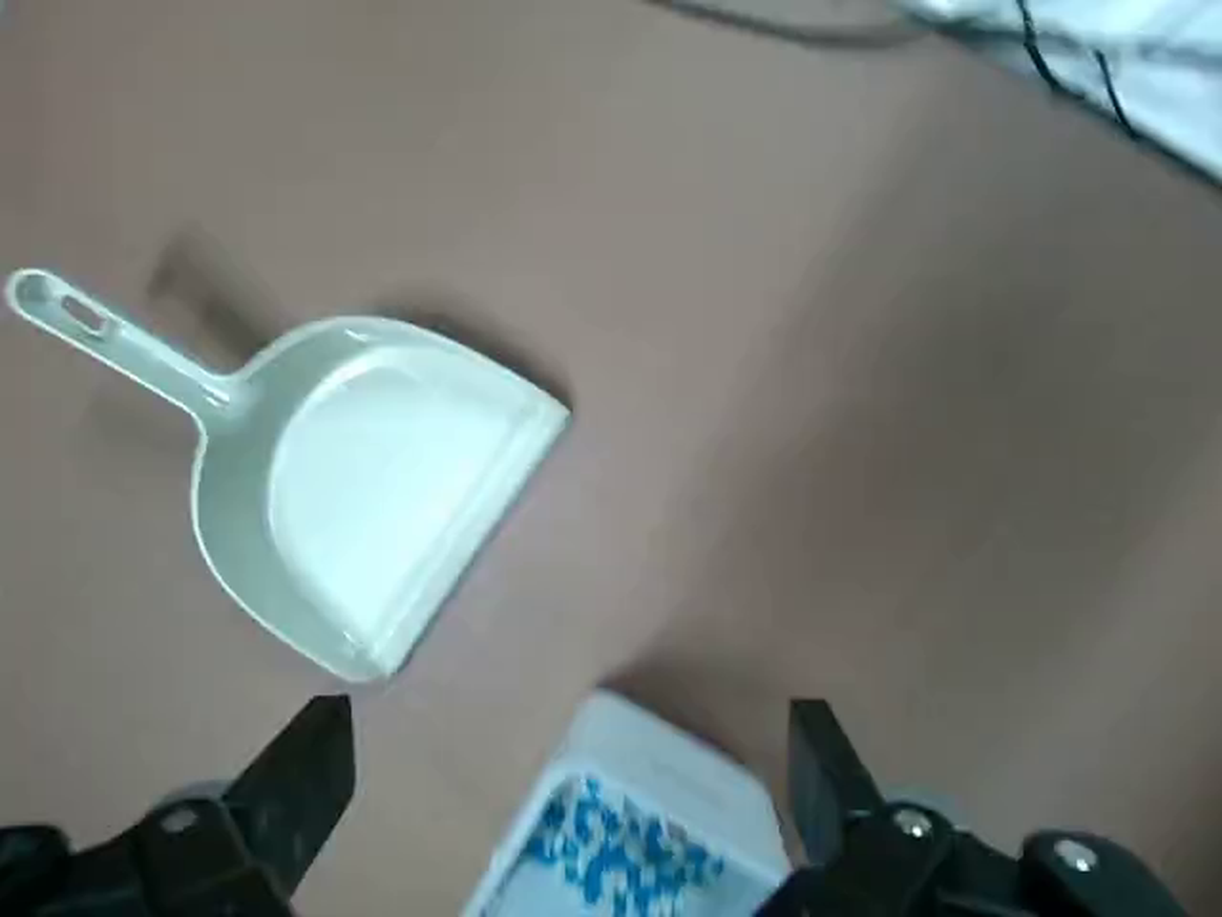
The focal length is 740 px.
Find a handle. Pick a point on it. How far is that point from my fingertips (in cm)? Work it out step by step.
Where the fingertips would meet: pixel (575, 709), depth: about 15.6 cm
Handle: pixel (44, 297), depth: about 44.1 cm
Ahead = object depth - fingertip depth = 44.1 - 15.6 = 28.5 cm
Right of the fingertips: about -33.4 cm
Down from the fingertips: about -15.4 cm
Total distance = sqrt(ahead^2 + right^2 + down^2) = sqrt(28.5^2 + (-33.4)^2 + (-15.4)^2) = 46.5 cm
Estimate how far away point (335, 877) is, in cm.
52.1
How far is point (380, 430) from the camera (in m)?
0.50
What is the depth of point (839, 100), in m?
0.46
